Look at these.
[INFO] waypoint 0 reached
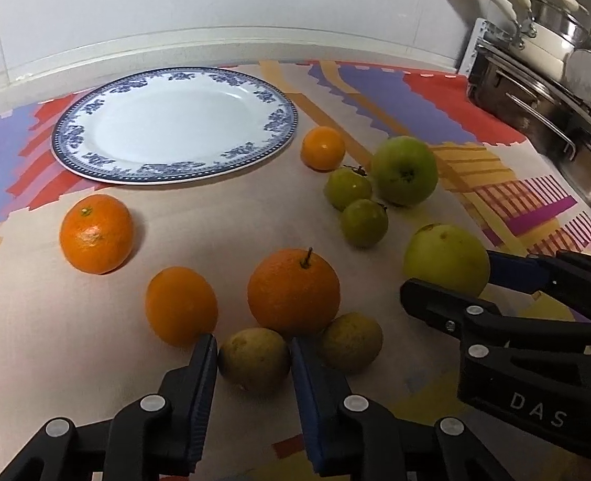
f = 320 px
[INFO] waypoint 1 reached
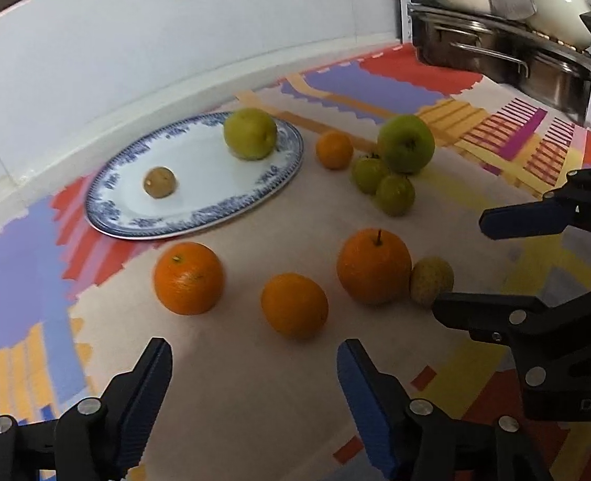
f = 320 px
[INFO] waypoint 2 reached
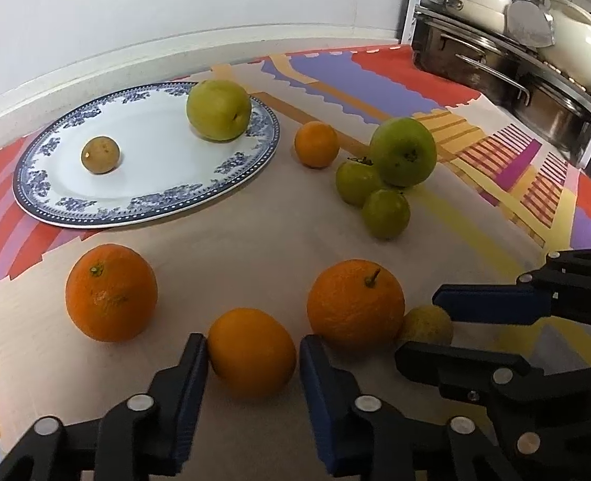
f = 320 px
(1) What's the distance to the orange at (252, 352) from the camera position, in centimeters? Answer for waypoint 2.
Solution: 10.2
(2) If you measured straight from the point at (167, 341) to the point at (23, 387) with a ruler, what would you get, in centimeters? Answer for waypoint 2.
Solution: 7.6
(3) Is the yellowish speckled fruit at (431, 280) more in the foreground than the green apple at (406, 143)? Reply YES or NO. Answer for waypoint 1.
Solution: YES
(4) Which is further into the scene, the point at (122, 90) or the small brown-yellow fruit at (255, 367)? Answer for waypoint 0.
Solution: point at (122, 90)
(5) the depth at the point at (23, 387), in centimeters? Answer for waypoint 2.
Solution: 9.4
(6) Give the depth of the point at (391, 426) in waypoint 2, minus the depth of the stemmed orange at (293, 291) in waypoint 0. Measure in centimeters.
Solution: -6.0
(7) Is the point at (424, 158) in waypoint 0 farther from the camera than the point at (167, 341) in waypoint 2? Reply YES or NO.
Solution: YES
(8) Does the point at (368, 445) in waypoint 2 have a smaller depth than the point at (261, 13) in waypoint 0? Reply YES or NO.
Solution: YES
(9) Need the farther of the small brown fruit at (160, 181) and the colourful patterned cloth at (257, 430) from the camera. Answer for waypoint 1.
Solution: small brown fruit
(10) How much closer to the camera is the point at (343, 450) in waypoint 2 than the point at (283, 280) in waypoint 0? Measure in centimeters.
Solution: 6.3
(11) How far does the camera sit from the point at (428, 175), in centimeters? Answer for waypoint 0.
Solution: 20.5
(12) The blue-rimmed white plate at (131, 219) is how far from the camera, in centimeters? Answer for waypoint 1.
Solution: 23.9
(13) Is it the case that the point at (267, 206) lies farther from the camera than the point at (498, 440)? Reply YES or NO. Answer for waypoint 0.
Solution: YES
